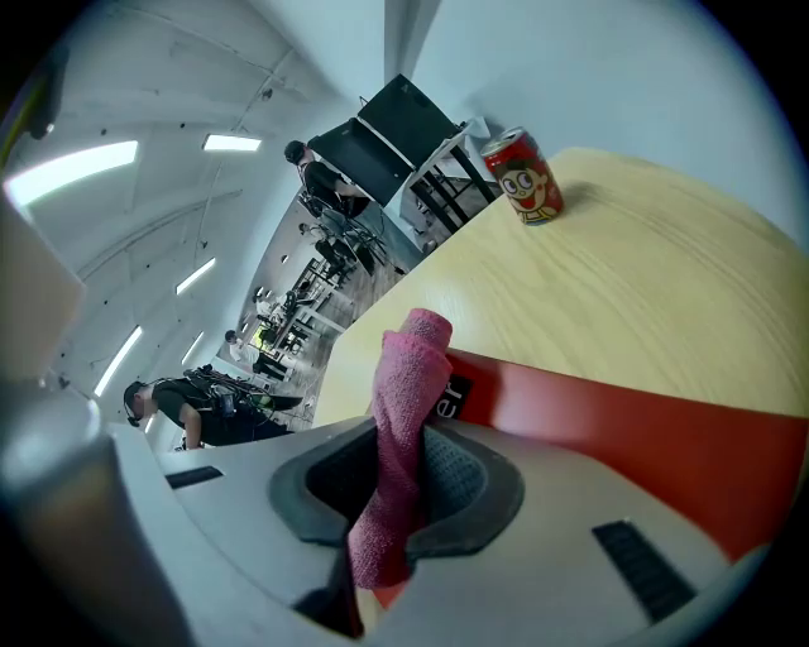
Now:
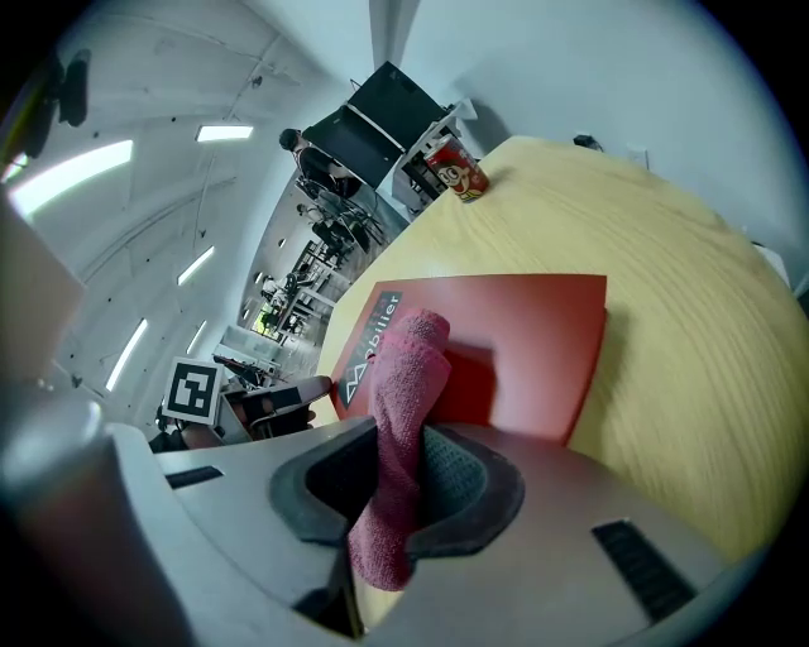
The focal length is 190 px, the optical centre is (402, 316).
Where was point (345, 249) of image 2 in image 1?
[347, 268]
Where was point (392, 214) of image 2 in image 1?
[399, 235]
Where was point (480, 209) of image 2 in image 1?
[559, 233]
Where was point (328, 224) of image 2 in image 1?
[330, 242]
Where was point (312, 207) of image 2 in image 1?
[314, 226]
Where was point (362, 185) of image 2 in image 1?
[369, 203]
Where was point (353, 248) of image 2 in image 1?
[355, 267]
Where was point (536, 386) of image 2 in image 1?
moved
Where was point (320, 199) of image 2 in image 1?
[323, 217]
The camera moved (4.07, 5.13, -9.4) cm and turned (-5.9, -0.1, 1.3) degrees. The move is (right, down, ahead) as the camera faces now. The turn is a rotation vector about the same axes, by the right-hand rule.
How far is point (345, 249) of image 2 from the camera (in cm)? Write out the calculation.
Same point in image 1: (347, 268)
Lens distortion: small
With the camera's turn undone = (347, 268) rotated by (5.9, 0.1, -1.3) degrees = (344, 248)
Parallax in x = 344 - 345 = -1 px, too small to triangulate
Depth ~ 454.8 cm
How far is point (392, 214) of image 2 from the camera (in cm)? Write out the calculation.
Same point in image 1: (399, 235)
Lens distortion: small
With the camera's turn undone = (399, 235) rotated by (5.9, 0.1, -1.3) degrees = (397, 211)
Parallax in x = 397 - 392 = 5 px, too small to triangulate
Depth ~ 147.7 cm
